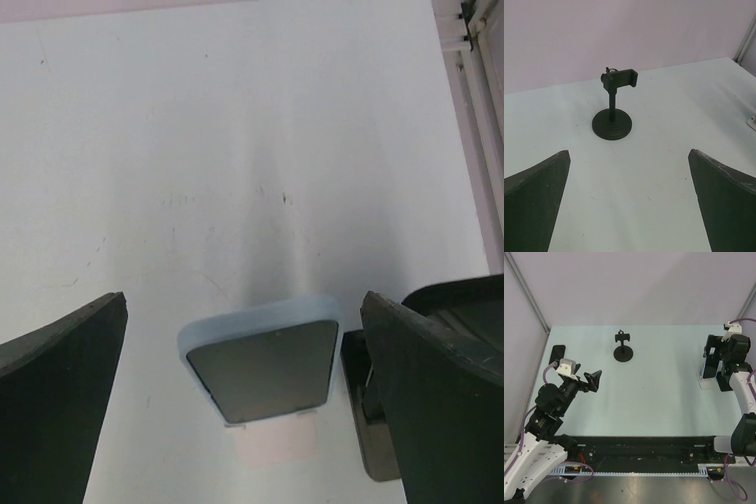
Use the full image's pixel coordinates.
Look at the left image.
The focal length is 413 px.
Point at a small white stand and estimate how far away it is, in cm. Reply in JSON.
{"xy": [275, 449], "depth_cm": 32.0}
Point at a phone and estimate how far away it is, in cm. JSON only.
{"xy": [266, 363], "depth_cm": 20.0}
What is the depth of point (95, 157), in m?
0.41
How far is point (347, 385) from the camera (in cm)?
33.2
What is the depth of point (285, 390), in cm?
24.3
